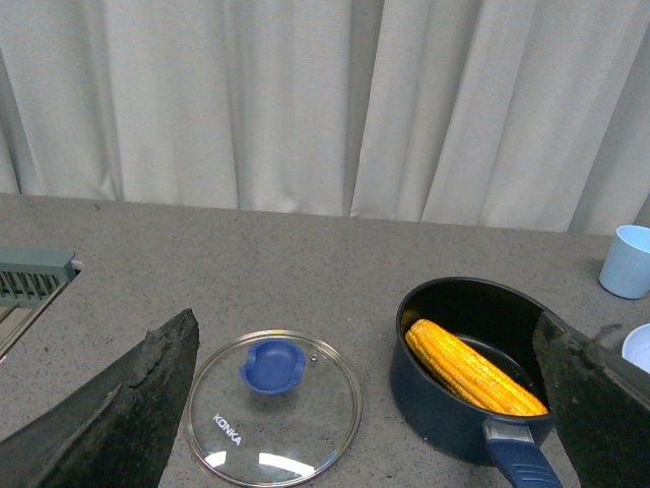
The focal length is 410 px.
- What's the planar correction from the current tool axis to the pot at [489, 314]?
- right 172 millimeters / down 218 millimeters
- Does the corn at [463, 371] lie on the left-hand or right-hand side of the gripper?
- right
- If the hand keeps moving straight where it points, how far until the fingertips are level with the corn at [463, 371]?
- 189 millimeters
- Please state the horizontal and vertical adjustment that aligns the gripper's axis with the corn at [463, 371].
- right 119 millimeters / down 217 millimeters
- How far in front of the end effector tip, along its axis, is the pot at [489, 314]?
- 273 millimeters
